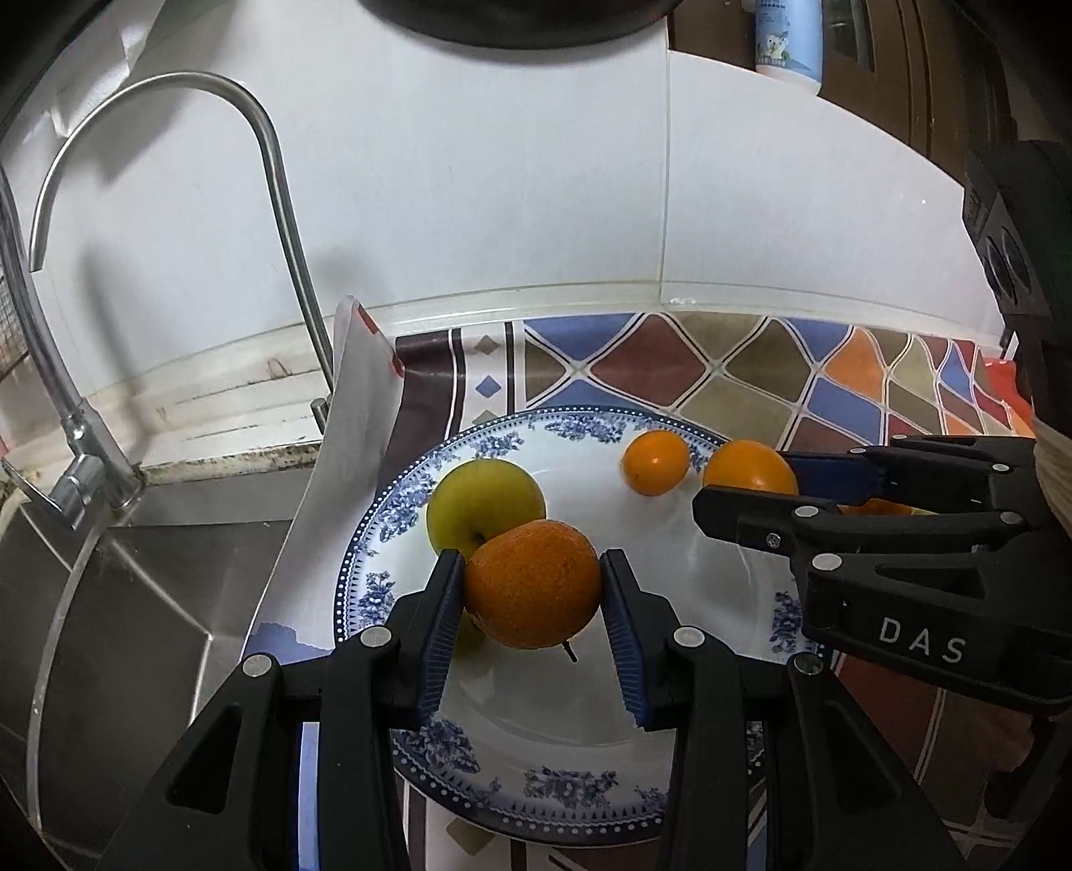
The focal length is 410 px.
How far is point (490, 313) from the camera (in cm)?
27.5
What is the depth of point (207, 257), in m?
0.22
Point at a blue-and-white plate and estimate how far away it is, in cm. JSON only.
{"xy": [570, 791], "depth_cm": 9.9}
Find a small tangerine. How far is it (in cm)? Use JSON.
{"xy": [655, 463], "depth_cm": 19.1}
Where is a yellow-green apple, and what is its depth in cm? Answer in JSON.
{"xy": [486, 503], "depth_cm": 14.9}
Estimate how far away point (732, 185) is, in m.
0.23
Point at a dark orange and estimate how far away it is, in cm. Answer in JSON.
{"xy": [533, 583], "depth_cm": 10.1}
